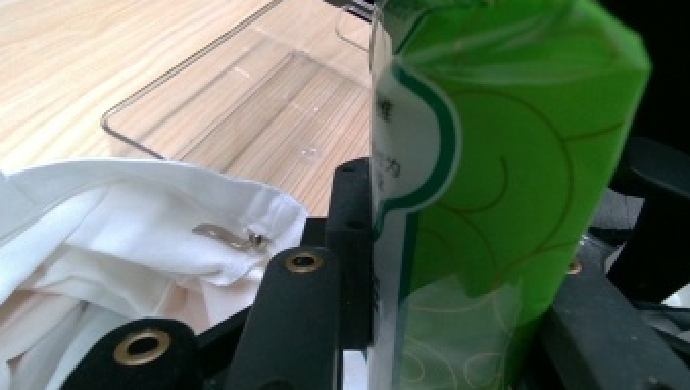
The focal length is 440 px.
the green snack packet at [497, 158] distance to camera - 5 cm
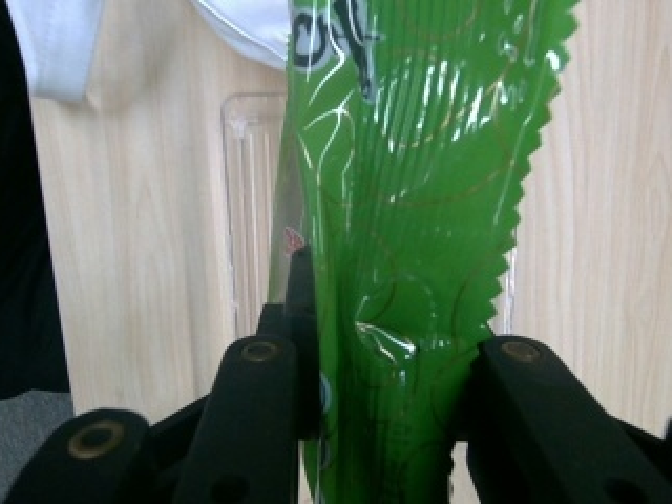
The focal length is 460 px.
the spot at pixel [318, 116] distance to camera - 7 cm
